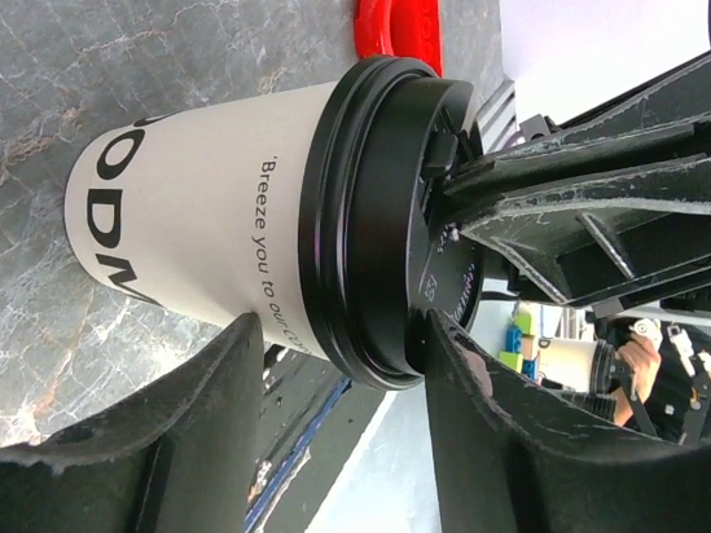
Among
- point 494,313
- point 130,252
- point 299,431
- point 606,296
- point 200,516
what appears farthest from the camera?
point 494,313

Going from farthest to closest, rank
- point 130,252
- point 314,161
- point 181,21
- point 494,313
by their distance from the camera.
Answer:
point 494,313
point 181,21
point 130,252
point 314,161

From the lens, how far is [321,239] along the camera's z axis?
0.131 meters

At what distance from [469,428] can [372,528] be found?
1.293 feet

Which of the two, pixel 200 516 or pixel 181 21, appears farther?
pixel 181 21

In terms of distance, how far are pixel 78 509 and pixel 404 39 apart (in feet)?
1.206

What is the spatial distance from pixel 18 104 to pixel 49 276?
0.176ft

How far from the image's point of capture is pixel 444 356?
0.363 feet

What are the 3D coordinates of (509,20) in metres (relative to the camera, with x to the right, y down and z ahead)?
(0.175, -0.280, 0.630)

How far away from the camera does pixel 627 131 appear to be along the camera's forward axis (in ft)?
0.491

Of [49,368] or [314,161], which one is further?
[49,368]

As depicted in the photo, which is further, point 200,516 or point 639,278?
point 639,278

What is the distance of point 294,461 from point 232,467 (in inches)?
9.30

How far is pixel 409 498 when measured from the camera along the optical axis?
49.4 centimetres

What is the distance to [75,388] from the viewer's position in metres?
0.191

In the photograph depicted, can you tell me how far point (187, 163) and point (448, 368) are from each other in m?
0.095

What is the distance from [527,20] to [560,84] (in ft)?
0.283

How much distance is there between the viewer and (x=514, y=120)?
709 mm

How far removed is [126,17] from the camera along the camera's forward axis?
192 millimetres

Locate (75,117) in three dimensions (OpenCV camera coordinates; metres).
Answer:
(-0.091, -0.049, 0.180)

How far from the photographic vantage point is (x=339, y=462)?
0.363 m

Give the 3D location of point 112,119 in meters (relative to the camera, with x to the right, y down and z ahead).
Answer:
(-0.085, -0.051, 0.192)

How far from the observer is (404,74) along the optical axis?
5.92 inches
